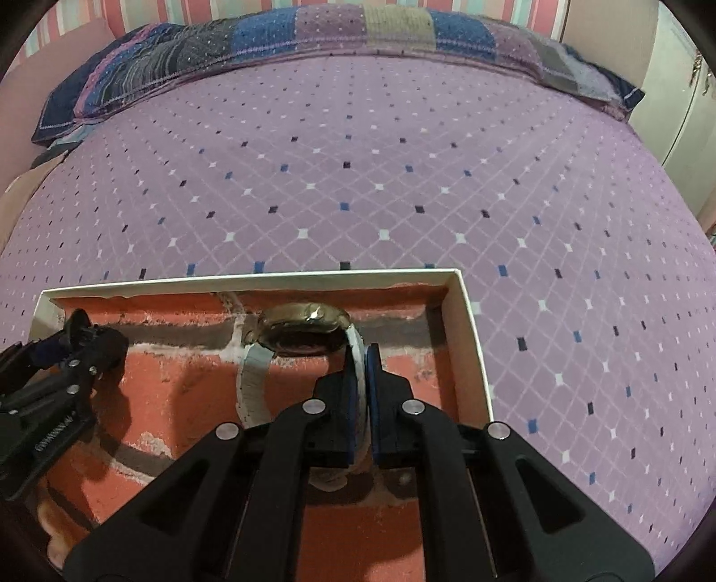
Can you tell if pixel (458, 306) is closer to the camera than pixel (360, 125)? Answer: yes
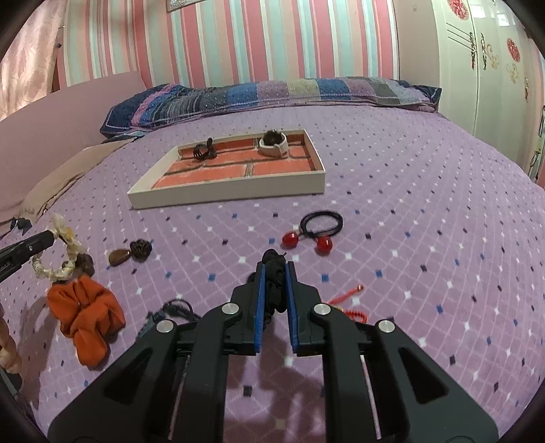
Can you tell if pixel (273, 351) is closer to the camera than pixel (329, 298)? Answer: yes
